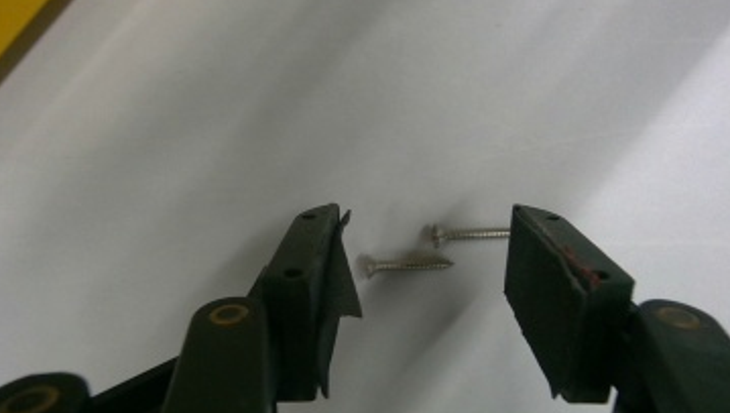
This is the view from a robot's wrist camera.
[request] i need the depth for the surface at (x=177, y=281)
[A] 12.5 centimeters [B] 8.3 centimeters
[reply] [A]
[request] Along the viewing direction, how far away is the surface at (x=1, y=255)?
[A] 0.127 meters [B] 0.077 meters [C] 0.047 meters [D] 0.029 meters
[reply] [A]
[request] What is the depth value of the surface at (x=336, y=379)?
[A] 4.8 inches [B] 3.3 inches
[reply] [A]
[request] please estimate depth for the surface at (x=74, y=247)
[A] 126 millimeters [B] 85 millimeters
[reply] [A]
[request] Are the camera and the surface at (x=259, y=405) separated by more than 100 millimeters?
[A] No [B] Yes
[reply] [A]
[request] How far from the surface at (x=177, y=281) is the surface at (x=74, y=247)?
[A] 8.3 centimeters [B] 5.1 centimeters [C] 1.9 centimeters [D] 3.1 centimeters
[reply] [D]
